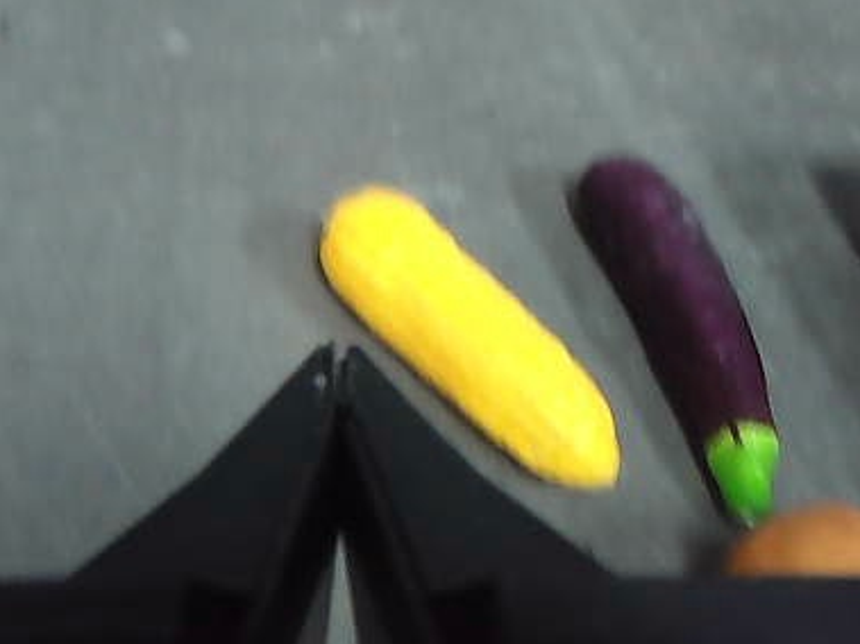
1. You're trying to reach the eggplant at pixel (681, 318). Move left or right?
right
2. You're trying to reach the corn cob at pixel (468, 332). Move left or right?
right
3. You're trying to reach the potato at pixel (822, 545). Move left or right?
right
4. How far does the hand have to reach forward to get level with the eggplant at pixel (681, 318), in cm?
23.8
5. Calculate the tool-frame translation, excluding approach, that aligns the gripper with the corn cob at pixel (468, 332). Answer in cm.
right 4.5; down 10.2
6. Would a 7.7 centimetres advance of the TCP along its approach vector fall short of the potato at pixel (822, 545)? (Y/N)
Y
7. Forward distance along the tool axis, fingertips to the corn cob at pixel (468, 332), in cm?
19.5
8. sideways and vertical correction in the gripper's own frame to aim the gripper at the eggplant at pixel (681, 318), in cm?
right 13.3; down 12.0
